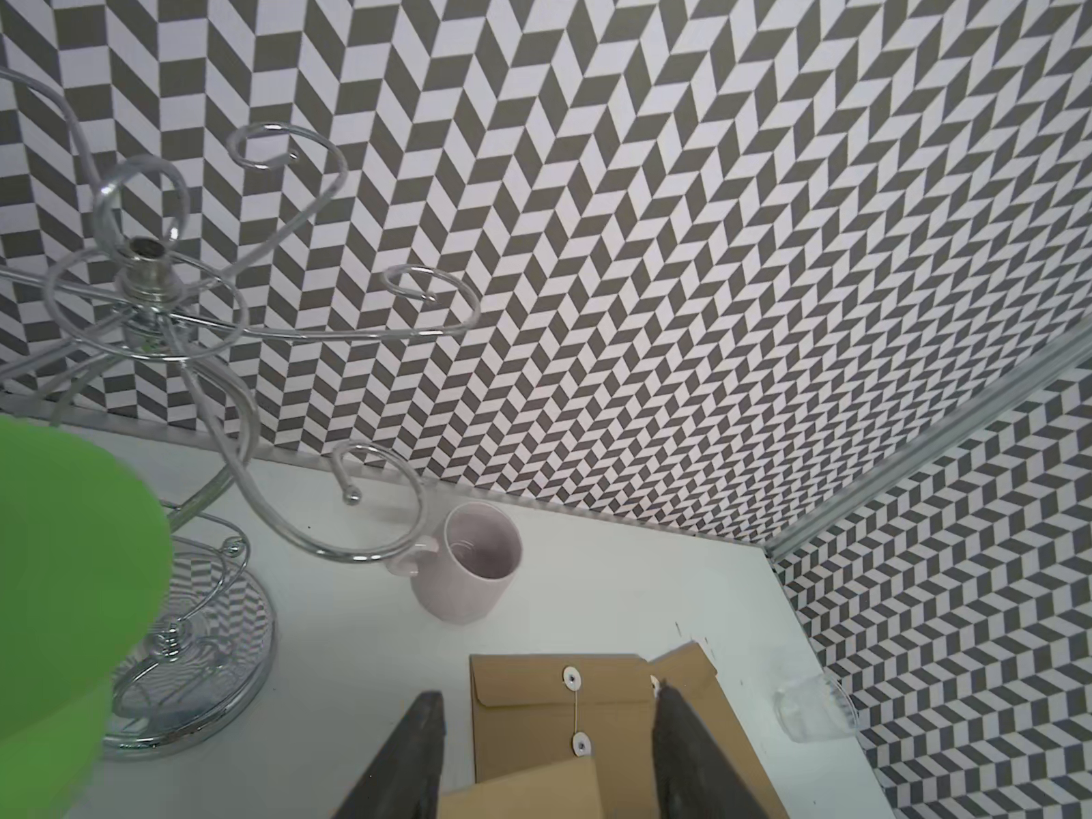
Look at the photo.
To get the cup located at (x=815, y=709) onto the pale pink ceramic mug located at (x=461, y=567), is the required image direction down or up?
up
Left or right: which way does the cup located at (x=815, y=709) travel to reach the pale pink ceramic mug located at (x=461, y=567) in this shot?
left
